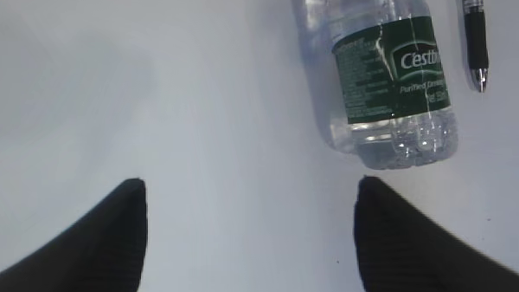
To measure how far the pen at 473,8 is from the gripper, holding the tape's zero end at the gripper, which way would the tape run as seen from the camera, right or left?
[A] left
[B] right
B
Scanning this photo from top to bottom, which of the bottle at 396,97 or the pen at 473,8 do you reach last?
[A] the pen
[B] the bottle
B
